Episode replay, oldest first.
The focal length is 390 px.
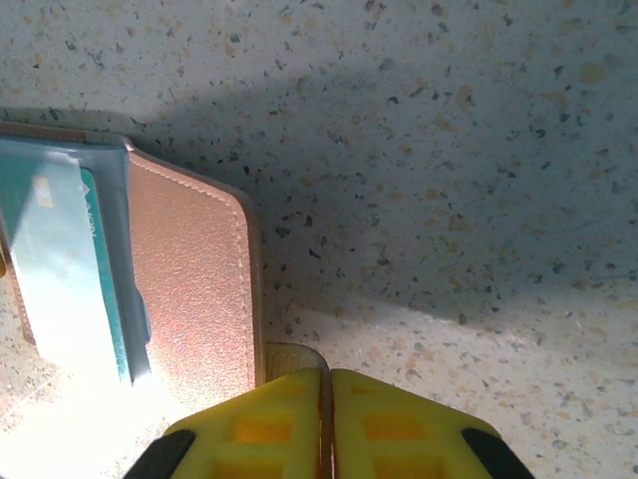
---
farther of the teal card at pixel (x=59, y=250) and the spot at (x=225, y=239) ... teal card at pixel (x=59, y=250)
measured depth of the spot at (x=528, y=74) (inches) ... 3.2
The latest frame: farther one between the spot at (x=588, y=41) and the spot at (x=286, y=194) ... spot at (x=286, y=194)
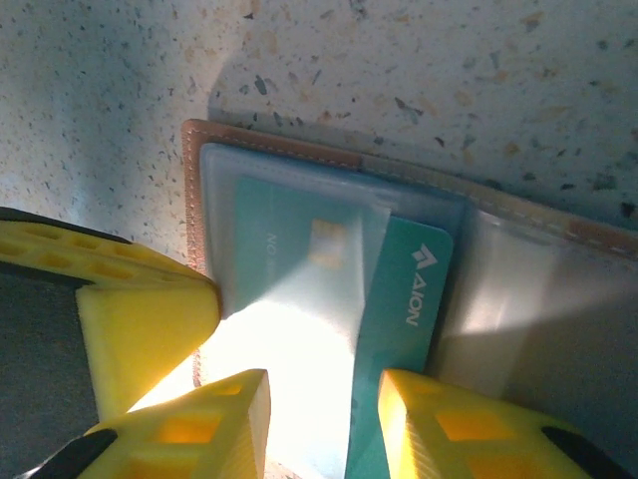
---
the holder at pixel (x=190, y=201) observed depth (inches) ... 5.0
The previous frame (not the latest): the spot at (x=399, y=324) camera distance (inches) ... 4.5
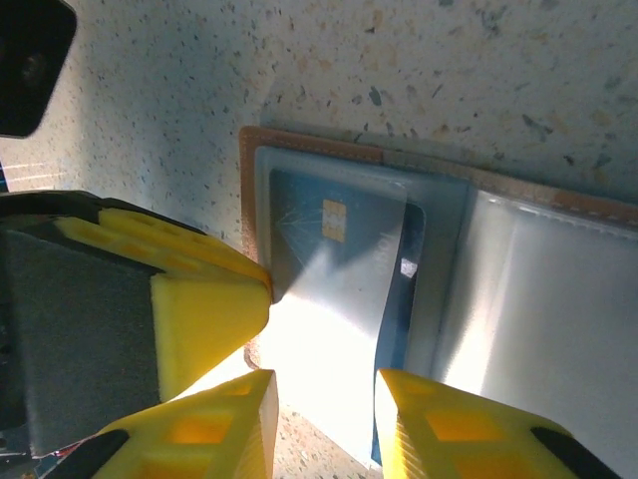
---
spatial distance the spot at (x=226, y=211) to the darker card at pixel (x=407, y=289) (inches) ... 3.6
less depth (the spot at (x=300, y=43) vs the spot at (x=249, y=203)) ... spot at (x=300, y=43)
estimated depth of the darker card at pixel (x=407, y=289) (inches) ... 4.2
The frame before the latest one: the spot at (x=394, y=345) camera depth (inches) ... 3.7
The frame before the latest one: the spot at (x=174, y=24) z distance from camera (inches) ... 4.3
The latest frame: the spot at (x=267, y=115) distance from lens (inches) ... 5.2
